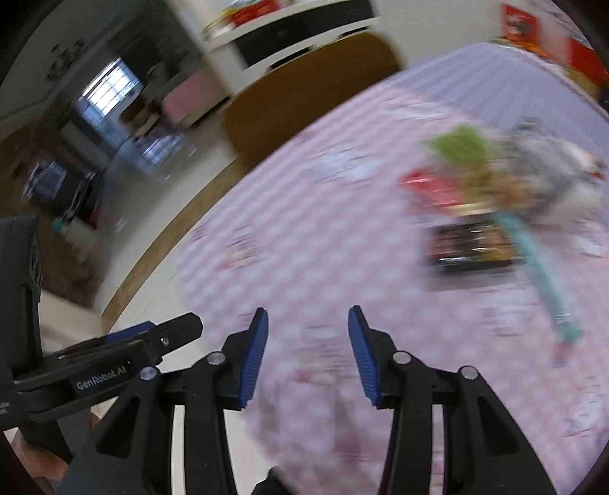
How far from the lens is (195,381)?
0.06 meters

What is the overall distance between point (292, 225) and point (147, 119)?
122.62 inches

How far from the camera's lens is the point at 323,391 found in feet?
0.58

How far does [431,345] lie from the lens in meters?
0.16

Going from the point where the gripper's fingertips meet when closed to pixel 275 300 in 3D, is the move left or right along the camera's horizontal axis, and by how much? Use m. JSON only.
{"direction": "left", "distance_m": 0.031}

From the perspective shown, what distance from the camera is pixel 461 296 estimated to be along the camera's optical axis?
0.549 feet

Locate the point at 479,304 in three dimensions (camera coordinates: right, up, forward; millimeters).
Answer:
(149, -44, 158)

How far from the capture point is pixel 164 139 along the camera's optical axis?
8.086 feet

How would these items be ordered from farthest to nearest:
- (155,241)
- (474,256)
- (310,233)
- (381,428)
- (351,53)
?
(155,241) > (351,53) > (310,233) > (474,256) > (381,428)

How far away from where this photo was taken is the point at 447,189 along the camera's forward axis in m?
0.20

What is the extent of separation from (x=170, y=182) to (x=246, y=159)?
1930 millimetres

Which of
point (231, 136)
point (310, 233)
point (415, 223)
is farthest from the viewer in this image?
point (231, 136)

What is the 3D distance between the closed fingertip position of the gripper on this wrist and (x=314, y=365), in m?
0.08

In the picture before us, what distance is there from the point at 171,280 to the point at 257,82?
1278 mm

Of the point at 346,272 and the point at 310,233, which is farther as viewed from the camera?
the point at 310,233

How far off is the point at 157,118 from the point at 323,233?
125.34 inches

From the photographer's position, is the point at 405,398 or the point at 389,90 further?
the point at 389,90

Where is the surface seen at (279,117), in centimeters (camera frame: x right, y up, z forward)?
(-4.2, 21.0, 32.0)

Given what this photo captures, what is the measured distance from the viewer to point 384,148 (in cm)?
25.5

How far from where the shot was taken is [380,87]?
314mm

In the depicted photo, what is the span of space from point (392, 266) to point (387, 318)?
0.154ft

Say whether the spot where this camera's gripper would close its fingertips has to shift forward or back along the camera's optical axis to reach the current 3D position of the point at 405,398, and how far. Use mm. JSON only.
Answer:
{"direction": "back", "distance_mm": 74}

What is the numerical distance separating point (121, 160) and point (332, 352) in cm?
493.2

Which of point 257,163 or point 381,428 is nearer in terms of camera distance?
point 381,428

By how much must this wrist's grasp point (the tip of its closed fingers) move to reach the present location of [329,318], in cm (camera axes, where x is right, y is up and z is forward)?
(1.9, -2.0, 7.1)

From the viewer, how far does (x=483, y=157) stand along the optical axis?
175mm

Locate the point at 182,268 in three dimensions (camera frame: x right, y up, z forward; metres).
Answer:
(-0.159, -0.019, 0.272)
